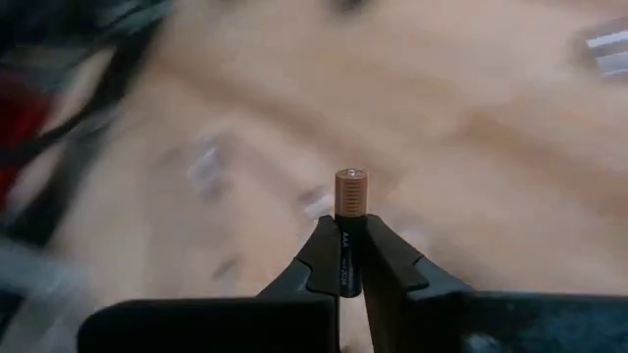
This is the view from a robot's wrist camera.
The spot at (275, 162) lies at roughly 35 cm from the camera.
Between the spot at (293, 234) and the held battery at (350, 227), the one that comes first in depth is the held battery at (350, 227).
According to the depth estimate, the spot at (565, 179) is 23 cm from the camera.
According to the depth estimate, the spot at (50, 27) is 42 cm from the camera.
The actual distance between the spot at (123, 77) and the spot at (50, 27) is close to 10 cm.
